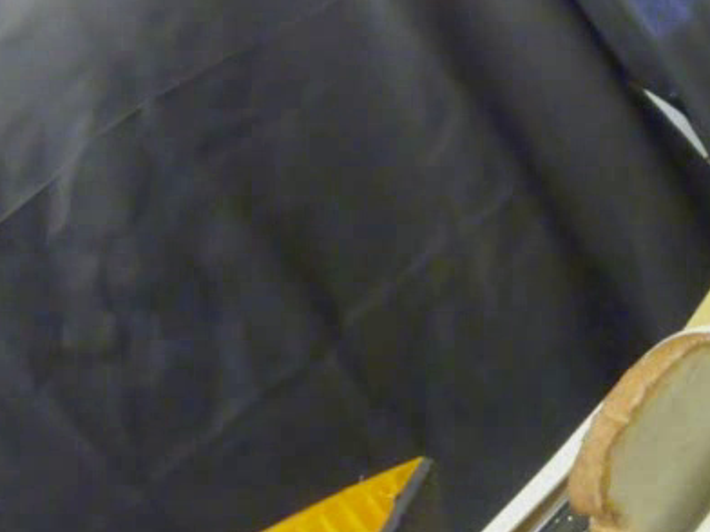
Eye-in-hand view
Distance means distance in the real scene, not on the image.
Prompt: Distance between the spot at pixel <111, 47> and the spot at pixel <495, 55> please
Response: 56.2 centimetres

Prompt: Tell me how far into the scene the spot at pixel <285, 73> sits, measured from the camera.
Response: 75.0 centimetres

Prompt: Calculate the distance from the spot at pixel <245, 288> to the spot at pixel <627, 125>.
Response: 60.6 centimetres

Prompt: The spot at pixel <111, 47> and the spot at pixel <495, 55>: which one is nearer to the camera?
Response: the spot at pixel <111, 47>

Prompt: Give me the range from the camera to the spot at pixel <245, 288>.
Response: 71.1 centimetres

Prompt: How much distance separates the camera from the spot at pixel <236, 263>?
Response: 71.4 centimetres

